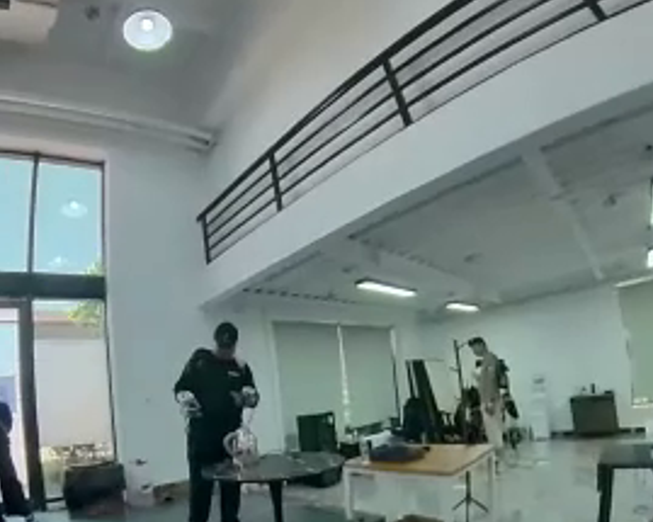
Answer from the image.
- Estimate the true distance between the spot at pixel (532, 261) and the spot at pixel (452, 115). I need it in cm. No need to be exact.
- Close to 321 centimetres.
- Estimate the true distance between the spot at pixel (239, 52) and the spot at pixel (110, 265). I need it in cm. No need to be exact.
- Close to 311 centimetres.
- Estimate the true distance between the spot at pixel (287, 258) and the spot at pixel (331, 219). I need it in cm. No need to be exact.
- Close to 62 centimetres.
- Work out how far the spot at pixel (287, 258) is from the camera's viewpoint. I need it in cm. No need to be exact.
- Close to 344 centimetres.
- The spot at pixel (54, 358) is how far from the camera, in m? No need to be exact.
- About 3.19 metres from the camera.
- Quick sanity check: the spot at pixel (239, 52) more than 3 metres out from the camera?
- Yes.
